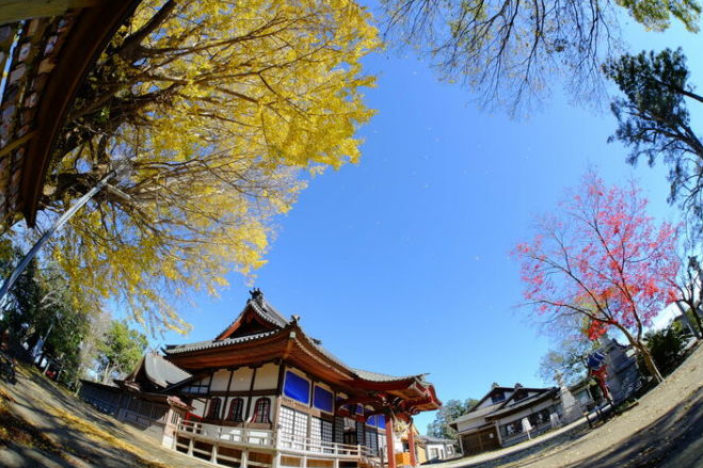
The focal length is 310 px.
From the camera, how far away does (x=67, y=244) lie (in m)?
7.04

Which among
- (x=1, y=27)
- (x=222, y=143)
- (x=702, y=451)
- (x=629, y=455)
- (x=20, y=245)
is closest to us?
(x=1, y=27)

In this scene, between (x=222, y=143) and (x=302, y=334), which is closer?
(x=222, y=143)

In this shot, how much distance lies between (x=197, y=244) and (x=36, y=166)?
12.6 feet

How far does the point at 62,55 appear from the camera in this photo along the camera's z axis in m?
2.66

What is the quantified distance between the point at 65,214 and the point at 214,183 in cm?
268

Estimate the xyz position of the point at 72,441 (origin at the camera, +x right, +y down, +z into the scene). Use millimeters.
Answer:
(-4656, 3457, 5134)

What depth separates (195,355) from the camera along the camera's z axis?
39.4 feet

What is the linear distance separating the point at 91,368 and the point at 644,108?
42.7 meters

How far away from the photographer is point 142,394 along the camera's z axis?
15.6 m

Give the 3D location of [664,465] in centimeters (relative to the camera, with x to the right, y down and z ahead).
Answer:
(293, 218, 294)

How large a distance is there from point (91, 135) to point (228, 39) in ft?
11.3

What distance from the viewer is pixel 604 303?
14.1 meters

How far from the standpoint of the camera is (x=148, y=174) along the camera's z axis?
6282mm

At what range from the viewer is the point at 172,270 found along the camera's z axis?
7298 millimetres

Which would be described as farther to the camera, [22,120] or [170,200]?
[170,200]

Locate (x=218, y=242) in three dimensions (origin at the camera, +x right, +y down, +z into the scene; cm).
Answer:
(-319, 20, 739)

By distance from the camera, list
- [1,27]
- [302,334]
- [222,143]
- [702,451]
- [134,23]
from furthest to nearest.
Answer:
1. [302,334]
2. [222,143]
3. [134,23]
4. [702,451]
5. [1,27]

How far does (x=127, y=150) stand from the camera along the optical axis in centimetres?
643

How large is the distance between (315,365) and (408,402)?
5687 millimetres

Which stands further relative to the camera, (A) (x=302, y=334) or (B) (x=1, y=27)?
(A) (x=302, y=334)

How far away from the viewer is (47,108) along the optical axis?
3047mm

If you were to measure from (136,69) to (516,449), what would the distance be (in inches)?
906
